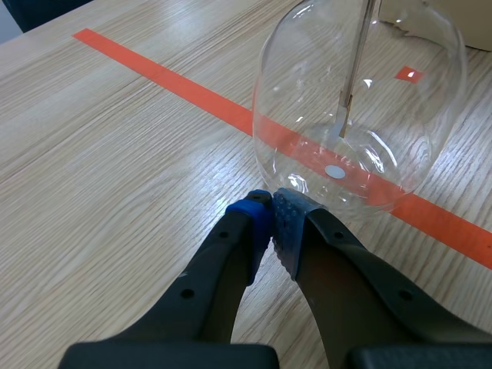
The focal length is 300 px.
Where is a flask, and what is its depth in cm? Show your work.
Pixel: (361, 115)
Endpoints: (253, 109), (460, 109)
Size in the image = 460 − 253 = 207 px
Physical size ≈ 14.4 cm
Depth = focal length × physical size / size in the image = 300 × 14.4 / 207 = 20.9 cm
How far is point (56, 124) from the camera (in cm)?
24.3
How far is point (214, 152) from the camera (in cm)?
20.5
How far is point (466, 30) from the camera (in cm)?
24.0
